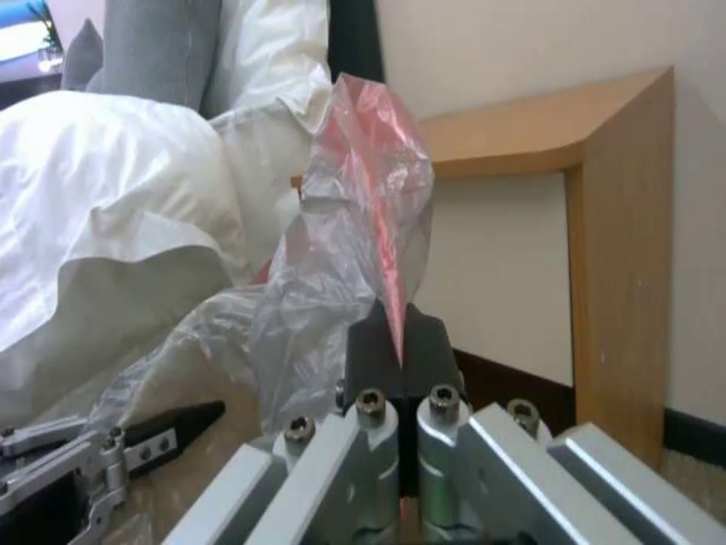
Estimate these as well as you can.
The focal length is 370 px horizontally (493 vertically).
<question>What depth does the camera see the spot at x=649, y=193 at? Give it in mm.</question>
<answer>around 401 mm</answer>
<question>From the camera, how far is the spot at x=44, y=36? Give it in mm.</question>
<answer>around 2279 mm</answer>
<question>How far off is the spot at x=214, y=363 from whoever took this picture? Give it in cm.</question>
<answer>around 22.3 cm</answer>
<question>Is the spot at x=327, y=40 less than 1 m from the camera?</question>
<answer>yes</answer>
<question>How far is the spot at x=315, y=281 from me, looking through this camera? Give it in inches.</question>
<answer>around 5.8 in</answer>
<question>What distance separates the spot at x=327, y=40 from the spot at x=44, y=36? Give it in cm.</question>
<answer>around 259.4 cm</answer>
